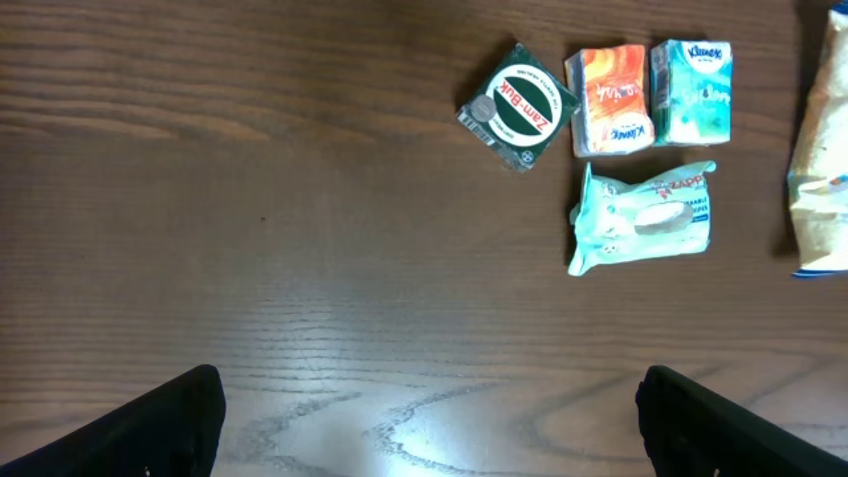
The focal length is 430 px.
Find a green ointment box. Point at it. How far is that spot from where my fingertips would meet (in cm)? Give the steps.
Where the fingertips would meet: pixel (422, 391), depth: about 9.5 cm
Green ointment box: pixel (522, 106), depth: about 29.5 cm
Ahead = object depth - fingertip depth = 29.5 - 9.5 = 20.0 cm
Right of the fingertips: about 6.6 cm
Down from the fingertips: about -12.5 cm
Distance = sqrt(ahead^2 + right^2 + down^2) = sqrt(20.0^2 + 6.6^2 + (-12.5)^2) = 24.5 cm
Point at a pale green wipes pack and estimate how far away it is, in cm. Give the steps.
Position in the image: (643, 220)
Edge pixels: (571, 220), (709, 217)
Apparent span = sqrt((709 - 571)^2 + (220 - 217)^2) = 138 px
Actual span: about 10.1 cm
Distance from the camera = focal length * actual span / apparent span = 430 * 10.1 / 138 = 31.5 cm
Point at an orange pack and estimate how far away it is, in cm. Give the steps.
Position in the image: (604, 72)
Edge pixels: (604, 50), (615, 152)
Apparent span = sqrt((615 - 604)^2 + (152 - 50)^2) = 103 px
Actual span: about 7.2 cm
Distance from the camera = focal length * actual span / apparent span = 430 * 7.2 / 103 = 30.1 cm
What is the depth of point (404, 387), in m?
0.320
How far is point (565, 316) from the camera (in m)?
0.336
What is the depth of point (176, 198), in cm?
28.8
